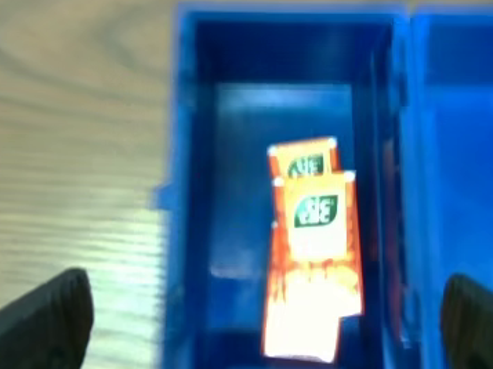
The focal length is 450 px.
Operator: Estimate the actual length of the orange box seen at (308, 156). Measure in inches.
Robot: 1.4
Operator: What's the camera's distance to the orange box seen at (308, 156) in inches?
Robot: 9.1
